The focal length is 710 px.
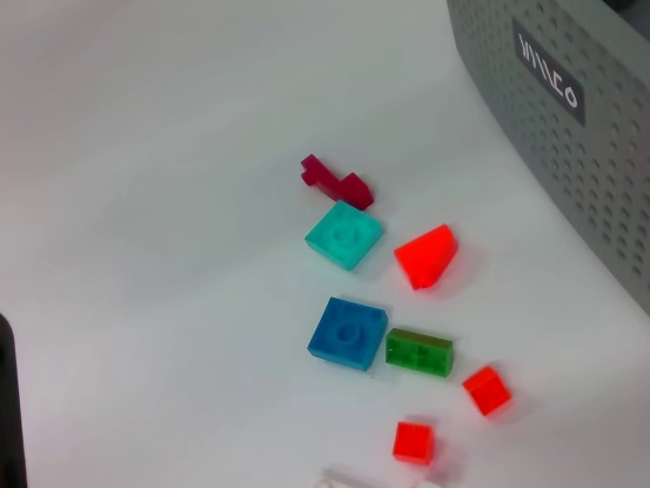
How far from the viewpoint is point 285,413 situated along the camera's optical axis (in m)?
0.36

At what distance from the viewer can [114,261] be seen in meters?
0.45

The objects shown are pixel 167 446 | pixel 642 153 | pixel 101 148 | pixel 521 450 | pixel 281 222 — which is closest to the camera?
pixel 642 153

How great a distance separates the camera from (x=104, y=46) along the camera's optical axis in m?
0.59

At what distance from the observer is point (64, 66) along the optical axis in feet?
1.93

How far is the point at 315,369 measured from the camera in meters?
0.36

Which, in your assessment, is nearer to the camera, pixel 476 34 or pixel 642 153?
pixel 642 153

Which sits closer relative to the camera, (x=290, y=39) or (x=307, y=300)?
(x=307, y=300)

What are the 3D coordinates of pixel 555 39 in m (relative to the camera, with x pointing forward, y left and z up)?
(0.272, -0.087, 0.078)

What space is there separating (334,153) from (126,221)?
0.14 meters

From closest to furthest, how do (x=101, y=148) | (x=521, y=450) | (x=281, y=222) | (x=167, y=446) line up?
(x=521, y=450) < (x=167, y=446) < (x=281, y=222) < (x=101, y=148)

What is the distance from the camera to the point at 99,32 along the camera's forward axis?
599 millimetres

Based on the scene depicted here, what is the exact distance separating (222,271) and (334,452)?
0.13m

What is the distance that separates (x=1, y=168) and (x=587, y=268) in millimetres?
418

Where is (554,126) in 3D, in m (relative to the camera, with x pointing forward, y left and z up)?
(0.316, -0.101, 0.052)

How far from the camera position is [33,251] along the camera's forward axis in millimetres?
477

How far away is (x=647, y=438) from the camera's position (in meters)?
0.30

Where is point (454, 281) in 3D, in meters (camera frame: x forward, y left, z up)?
(0.369, -0.067, -0.020)

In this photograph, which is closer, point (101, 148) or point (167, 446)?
point (167, 446)

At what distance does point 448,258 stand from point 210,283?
13.9 centimetres

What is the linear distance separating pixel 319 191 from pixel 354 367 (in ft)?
0.40

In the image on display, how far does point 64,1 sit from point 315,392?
0.47m

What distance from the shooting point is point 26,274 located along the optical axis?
1.530ft
